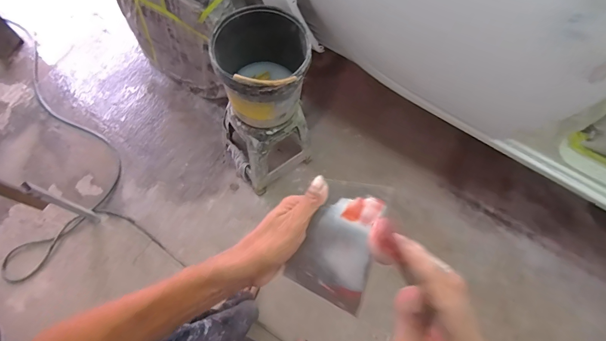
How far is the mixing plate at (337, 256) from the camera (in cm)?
38.5
